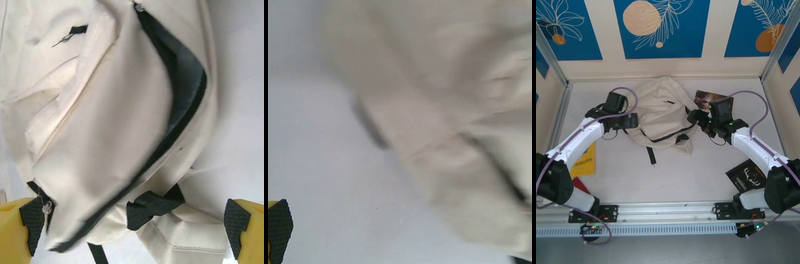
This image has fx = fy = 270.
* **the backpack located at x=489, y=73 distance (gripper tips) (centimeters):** 16.1
